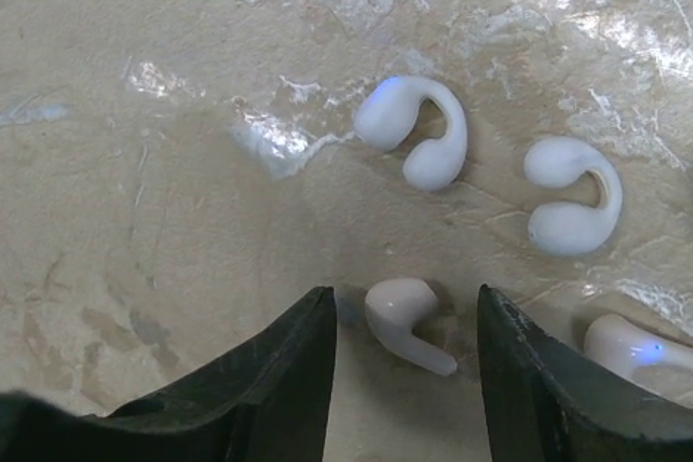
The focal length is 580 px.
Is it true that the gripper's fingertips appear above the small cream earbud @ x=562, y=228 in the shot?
No.
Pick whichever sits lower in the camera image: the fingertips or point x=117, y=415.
Point x=117, y=415.
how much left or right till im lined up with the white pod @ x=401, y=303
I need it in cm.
Left by 0.1 centimetres.
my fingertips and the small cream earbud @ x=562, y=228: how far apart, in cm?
4.4 centimetres.
